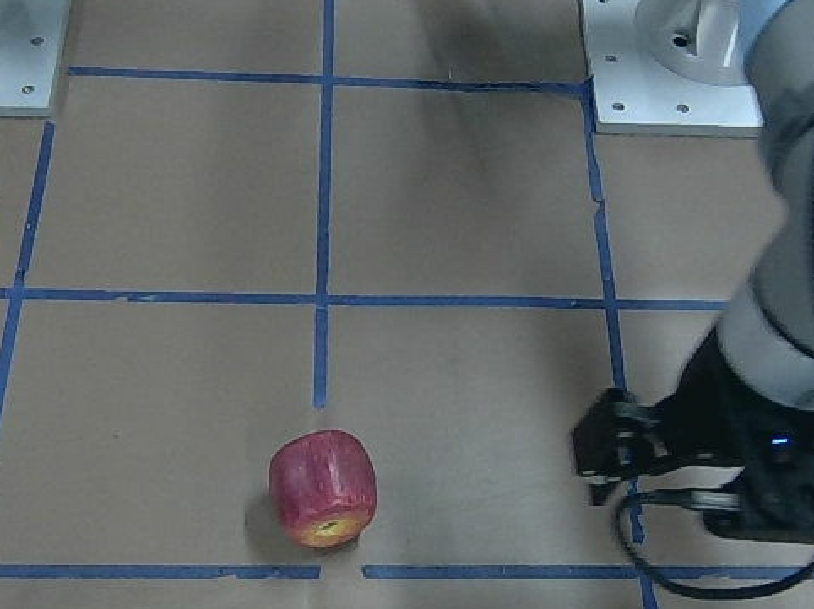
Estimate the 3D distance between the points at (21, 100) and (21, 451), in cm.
35.0
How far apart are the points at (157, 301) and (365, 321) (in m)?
0.170
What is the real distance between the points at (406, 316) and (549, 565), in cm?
24.0
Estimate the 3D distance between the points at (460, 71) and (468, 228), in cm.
17.8
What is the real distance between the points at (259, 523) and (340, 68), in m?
0.468
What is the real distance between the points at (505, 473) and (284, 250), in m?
0.273
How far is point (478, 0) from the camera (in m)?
1.142
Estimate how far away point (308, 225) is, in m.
1.005
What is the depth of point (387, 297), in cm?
97.4
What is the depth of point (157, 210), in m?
1.009
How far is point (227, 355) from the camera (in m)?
0.942
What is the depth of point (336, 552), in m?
0.859
